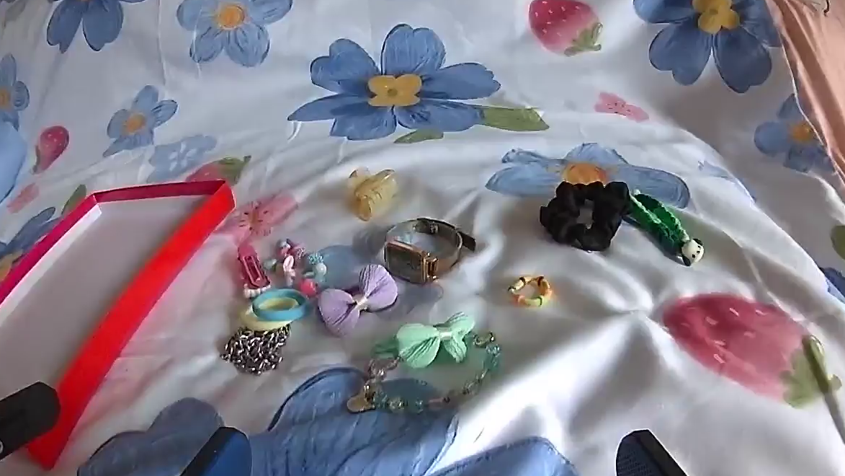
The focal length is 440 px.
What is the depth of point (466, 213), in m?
0.337
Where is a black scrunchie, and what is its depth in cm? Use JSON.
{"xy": [607, 200], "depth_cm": 30.0}
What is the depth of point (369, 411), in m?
0.202
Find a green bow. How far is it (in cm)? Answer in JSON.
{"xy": [419, 341], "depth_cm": 21.1}
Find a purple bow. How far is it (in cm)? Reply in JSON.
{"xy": [375, 292], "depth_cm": 26.1}
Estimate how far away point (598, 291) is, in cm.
26.0
